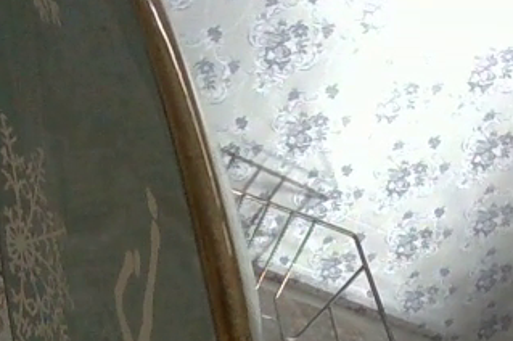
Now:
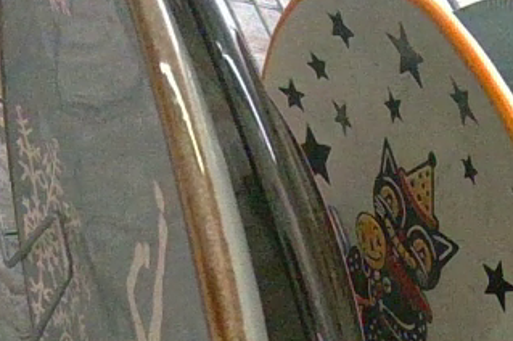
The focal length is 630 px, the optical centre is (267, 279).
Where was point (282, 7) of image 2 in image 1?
[286, 302]
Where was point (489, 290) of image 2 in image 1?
out of view
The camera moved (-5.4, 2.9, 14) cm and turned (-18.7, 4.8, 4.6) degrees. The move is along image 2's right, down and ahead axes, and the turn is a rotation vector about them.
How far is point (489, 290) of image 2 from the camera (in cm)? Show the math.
Same point in image 1: out of view, so can't triangulate
Depth by eye: about 17.7 cm
